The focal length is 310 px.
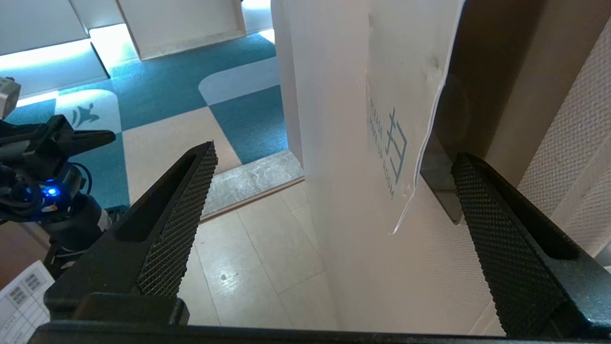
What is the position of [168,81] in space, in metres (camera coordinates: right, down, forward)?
(-1.114, -0.733, 2.559)

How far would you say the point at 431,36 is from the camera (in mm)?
91

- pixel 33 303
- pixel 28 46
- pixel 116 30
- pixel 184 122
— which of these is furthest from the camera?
pixel 116 30

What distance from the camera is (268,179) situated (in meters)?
1.49

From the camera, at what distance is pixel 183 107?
2.18 meters

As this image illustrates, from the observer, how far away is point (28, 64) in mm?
2501

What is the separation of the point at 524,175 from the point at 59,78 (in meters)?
3.37

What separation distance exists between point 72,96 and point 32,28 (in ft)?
1.74

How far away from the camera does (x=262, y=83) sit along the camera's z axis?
7.601 feet

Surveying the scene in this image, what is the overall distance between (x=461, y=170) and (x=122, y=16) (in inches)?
131.88

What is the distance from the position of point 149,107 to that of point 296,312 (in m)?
1.88

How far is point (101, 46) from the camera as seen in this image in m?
2.84

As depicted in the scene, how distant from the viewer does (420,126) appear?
0.10 meters

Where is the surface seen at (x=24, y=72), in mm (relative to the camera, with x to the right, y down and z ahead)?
(-2242, -795, 2504)

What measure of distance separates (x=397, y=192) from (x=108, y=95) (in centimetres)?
294.4

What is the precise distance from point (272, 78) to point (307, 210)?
1.36m

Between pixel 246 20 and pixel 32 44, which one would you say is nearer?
pixel 32 44

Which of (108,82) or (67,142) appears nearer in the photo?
(67,142)

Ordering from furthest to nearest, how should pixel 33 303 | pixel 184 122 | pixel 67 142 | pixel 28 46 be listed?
1. pixel 28 46
2. pixel 184 122
3. pixel 67 142
4. pixel 33 303

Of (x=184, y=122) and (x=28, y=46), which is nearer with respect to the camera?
(x=184, y=122)

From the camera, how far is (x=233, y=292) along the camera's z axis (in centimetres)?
109.7

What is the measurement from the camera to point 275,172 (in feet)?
5.00

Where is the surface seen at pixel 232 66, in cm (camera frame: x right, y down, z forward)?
(-61.9, -87.9, 263.8)
